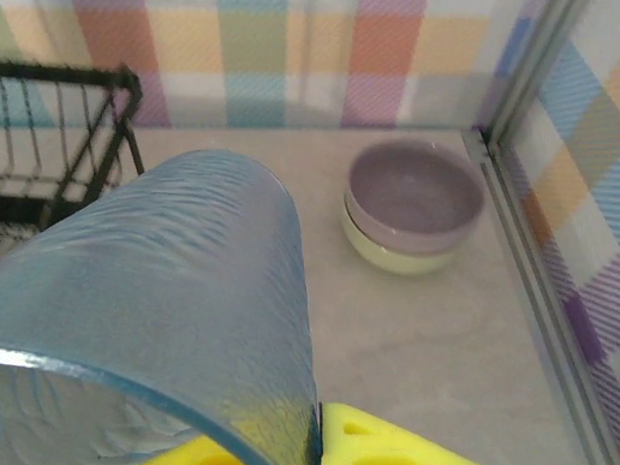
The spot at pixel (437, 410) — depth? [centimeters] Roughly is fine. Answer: About 48 centimeters.
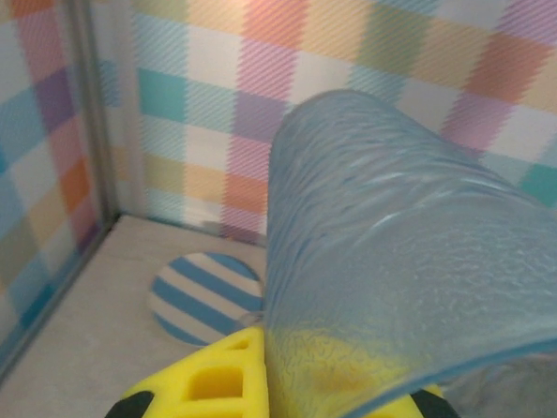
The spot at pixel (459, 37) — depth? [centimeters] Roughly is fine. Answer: About 52 centimeters.
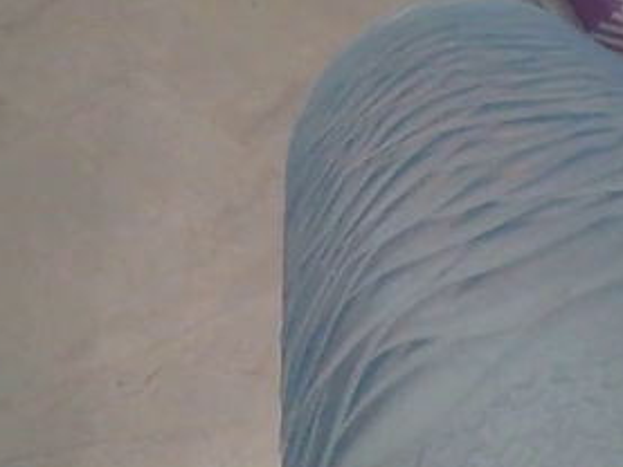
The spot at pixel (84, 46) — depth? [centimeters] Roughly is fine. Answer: About 44 centimeters.
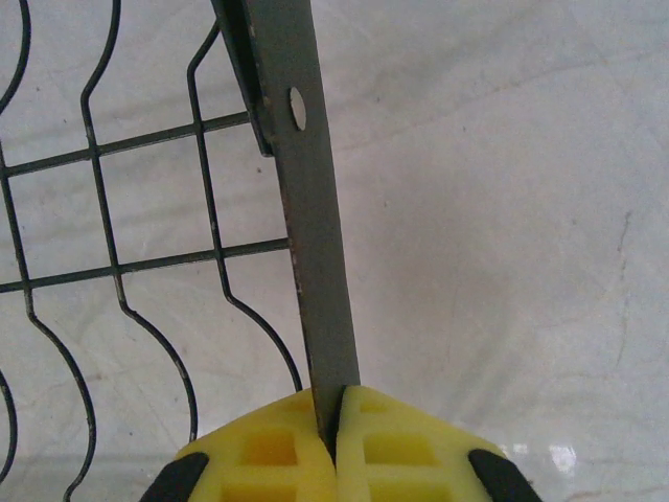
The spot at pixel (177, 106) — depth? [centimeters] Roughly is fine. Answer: About 14 centimeters.
